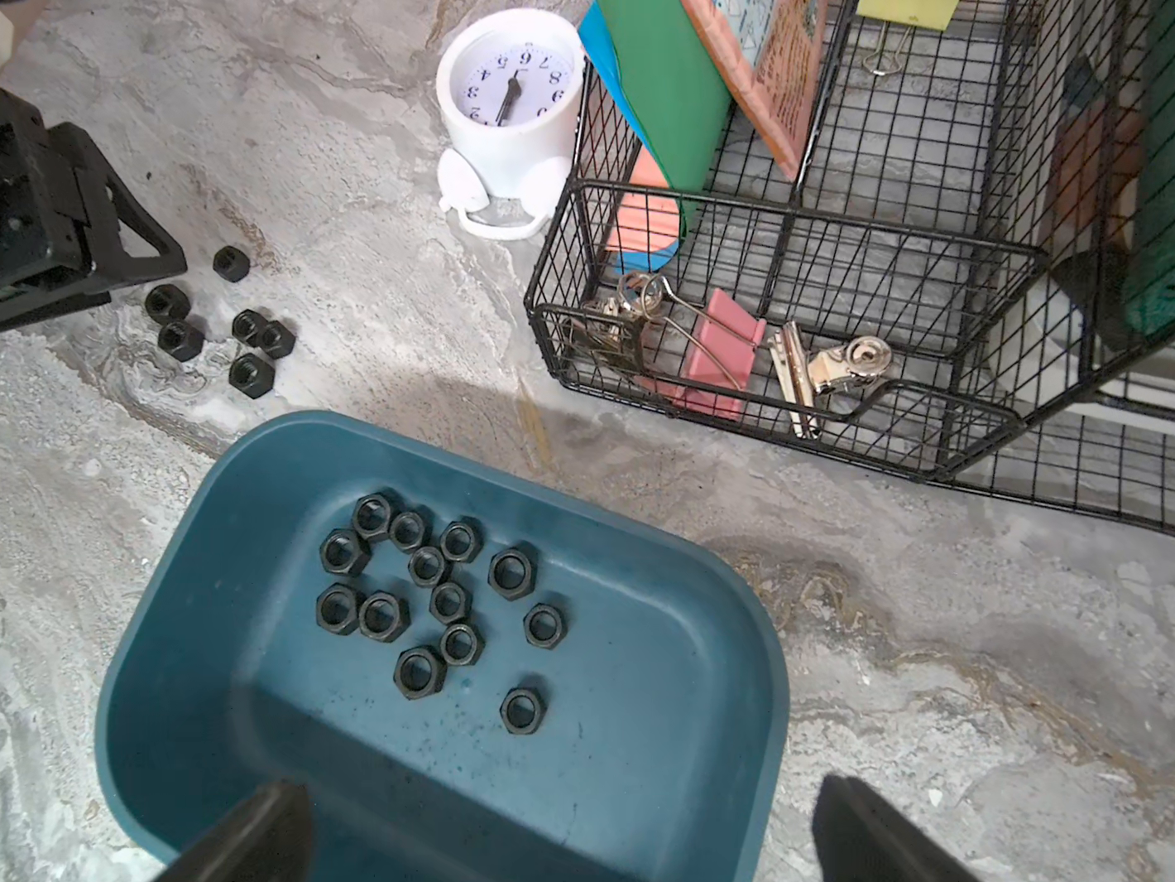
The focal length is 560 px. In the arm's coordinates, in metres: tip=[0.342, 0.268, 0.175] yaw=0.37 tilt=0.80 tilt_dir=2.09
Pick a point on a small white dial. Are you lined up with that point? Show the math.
Small white dial: pixel (513, 84)
Where the gripper would land if lowered vertically: (627, 736)
Error right in the picture ≈ -0.054 m
Error up in the picture ≈ 0.325 m
Picture right, in the arm's axes = (cos(yaw), sin(yaw)) = (cos(0.37), sin(0.37)) = (0.932, 0.362)
Picture up, in the arm's axes = (-sin(yaw), cos(yaw)) = (-0.362, 0.932)
Move = error right × picture right + error up × picture up = -0.054 × (0.932, 0.362) + 0.325 × (-0.362, 0.932) = (-0.168, 0.283) m
Goal = tip + move = (0.342, 0.268) + (-0.168, 0.283) = (0.174, 0.551) m
Distance to move = √((-0.168)² + 0.283²) = 0.329 m
Lined up (within 0.02 m)? 0.329 ≥ 0.02, so no
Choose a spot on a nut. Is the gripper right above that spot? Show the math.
Nut: pixel (419, 667)
Where the gripper would land if lowered vertically: (627, 736)
Error right in the picture ≈ -0.096 m
Error up in the picture ≈ 0.028 m
Picture right, in the arm's axes = (cos(yaw), sin(yaw)) = (cos(0.37), sin(0.37)) = (0.932, 0.362)
Picture up, in the arm's axes = (-sin(yaw), cos(yaw)) = (-0.362, 0.932)
Move = error right × picture right + error up × picture up = -0.096 × (0.932, 0.362) + 0.028 × (-0.362, 0.932) = (-0.100, -0.009) m
Goal = tip + move = (0.342, 0.268) + (-0.100, -0.009) = (0.242, 0.259) m
Distance to move = √((-0.100)² + (-0.009)²) = 0.100 m
Lined up (within 0.02 m)? 0.100 ≥ 0.02, so no
